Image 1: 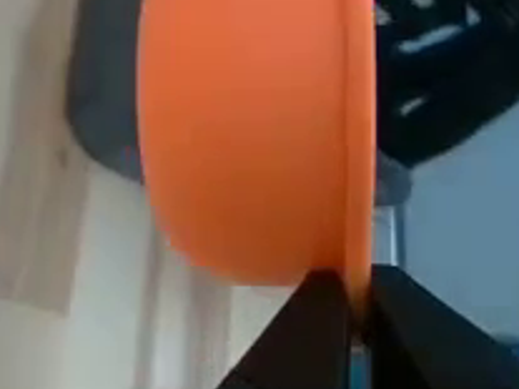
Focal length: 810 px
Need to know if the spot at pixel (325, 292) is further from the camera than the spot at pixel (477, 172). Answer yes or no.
No.
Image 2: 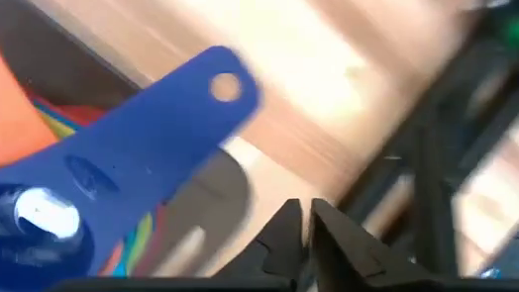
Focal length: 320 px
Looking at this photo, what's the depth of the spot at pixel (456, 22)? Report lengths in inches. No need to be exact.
9 inches.
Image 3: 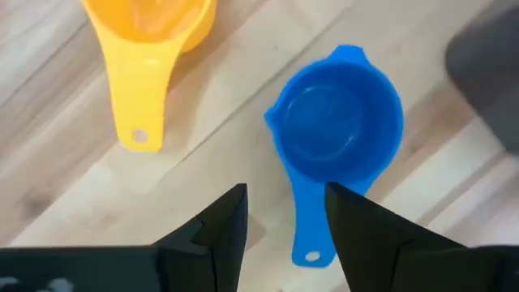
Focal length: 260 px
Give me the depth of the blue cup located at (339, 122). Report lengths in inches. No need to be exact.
8 inches.
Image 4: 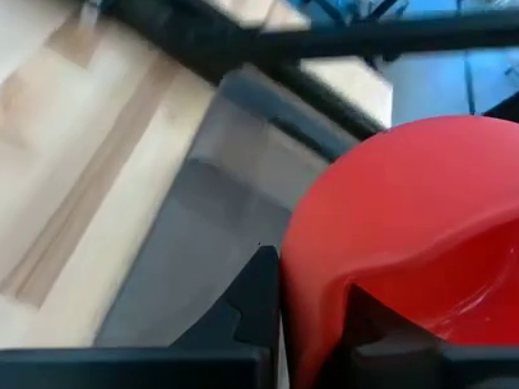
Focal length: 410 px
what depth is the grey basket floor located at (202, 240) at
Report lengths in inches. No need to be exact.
11 inches.
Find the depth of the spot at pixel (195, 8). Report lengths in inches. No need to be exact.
14 inches.
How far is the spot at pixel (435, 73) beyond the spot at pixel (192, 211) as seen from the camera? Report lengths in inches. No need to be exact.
97 inches.
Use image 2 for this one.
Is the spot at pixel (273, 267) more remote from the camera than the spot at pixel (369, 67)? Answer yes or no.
No.
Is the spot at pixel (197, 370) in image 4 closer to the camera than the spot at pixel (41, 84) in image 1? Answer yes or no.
Yes.
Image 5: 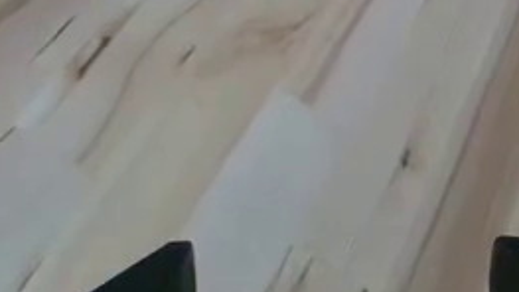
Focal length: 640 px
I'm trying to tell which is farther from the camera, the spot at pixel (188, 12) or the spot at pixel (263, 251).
The spot at pixel (188, 12).
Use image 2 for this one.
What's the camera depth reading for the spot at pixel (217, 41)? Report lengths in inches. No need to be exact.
8 inches.
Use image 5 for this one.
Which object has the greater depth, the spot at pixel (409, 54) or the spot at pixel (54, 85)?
The spot at pixel (409, 54).
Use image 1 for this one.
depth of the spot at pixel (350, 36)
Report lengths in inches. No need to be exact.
4 inches.
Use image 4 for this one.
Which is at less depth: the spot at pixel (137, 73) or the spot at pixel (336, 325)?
The spot at pixel (336, 325).
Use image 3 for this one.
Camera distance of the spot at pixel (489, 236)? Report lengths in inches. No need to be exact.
9 inches.
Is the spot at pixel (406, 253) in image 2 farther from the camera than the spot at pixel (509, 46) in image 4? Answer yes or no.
No.
